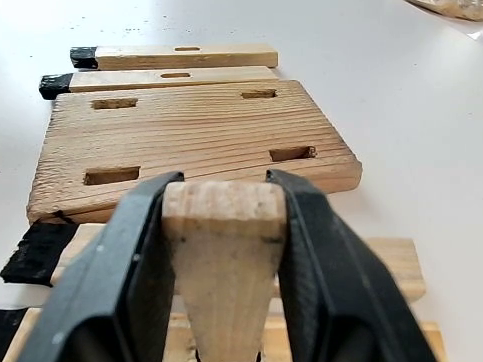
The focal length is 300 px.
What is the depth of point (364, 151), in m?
0.263
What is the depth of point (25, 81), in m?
0.311
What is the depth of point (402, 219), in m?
0.214
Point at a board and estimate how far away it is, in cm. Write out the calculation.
Position in the image: (114, 139)
Opposite edges: (39, 161), (343, 141)
Apparent size = sqrt((343 - 39)^2 + (161 - 141)^2) = 305 px
Actual size: about 21.6 cm
Distance from the camera = focal length * actual size / apparent size = 300 * 21.6 / 305 = 21.2 cm
